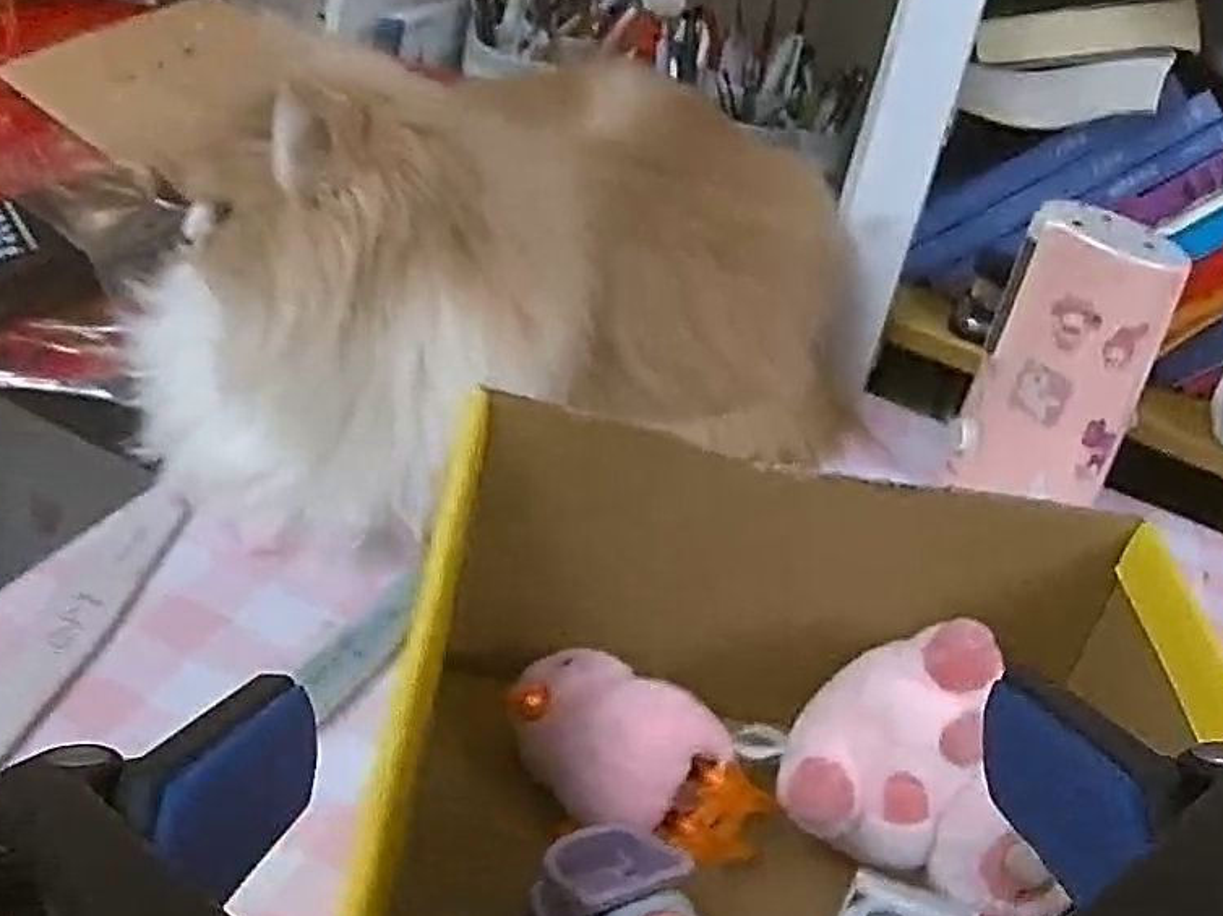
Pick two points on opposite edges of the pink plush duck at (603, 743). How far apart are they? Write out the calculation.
Real span ~ 8.5 cm
Opposite edges: (508, 699), (755, 813)
Apparent span = sqrt((755 - 508)**2 + (813 - 699)**2) = 272 px
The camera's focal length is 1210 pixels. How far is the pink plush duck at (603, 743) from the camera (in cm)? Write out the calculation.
Distance = focal length * real span / apparent span = 1210 * 8.5 / 272 = 37.8 cm
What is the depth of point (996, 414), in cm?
59.4
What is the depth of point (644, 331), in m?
0.549
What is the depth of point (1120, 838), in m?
0.104
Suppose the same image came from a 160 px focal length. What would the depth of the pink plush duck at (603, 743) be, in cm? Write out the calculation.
Distance = focal length * real span / apparent span = 160 * 8.5 / 272 = 5.0 cm
